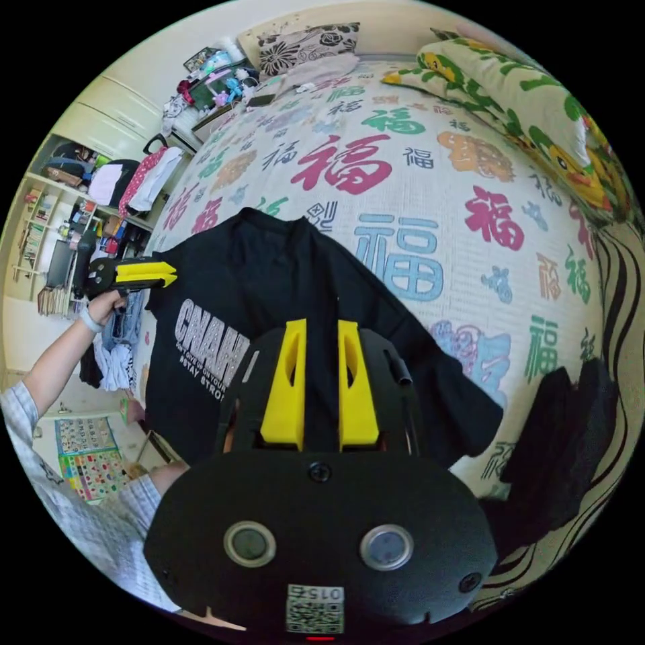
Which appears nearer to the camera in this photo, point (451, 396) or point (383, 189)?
point (451, 396)

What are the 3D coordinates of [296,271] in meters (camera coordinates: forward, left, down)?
(0.292, 0.045, -0.089)

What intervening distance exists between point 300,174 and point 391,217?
0.758ft

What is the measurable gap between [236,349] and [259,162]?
50.5 centimetres

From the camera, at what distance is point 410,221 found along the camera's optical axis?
0.252 m

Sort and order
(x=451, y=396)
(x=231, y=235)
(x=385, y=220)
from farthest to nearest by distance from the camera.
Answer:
1. (x=231, y=235)
2. (x=385, y=220)
3. (x=451, y=396)

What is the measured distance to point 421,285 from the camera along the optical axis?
0.792 feet

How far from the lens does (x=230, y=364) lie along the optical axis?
329 mm

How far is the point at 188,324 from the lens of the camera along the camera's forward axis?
38.5cm

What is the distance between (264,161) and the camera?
38.0cm

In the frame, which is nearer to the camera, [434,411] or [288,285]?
[434,411]

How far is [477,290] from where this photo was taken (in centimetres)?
21.7

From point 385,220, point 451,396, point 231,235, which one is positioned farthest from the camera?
point 231,235

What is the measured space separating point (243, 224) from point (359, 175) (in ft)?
0.824

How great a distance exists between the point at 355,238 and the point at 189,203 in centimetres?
67.2

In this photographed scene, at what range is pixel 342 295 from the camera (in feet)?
0.875

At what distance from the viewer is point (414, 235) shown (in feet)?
0.819

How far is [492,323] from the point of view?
0.677 feet

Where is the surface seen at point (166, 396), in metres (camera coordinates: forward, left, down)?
(0.398, 0.442, 0.193)

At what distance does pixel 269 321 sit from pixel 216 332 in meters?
0.141

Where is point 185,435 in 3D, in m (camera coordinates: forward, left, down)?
(0.370, 0.370, 0.284)

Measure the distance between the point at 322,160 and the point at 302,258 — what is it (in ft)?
0.848

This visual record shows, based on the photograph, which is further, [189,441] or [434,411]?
[189,441]
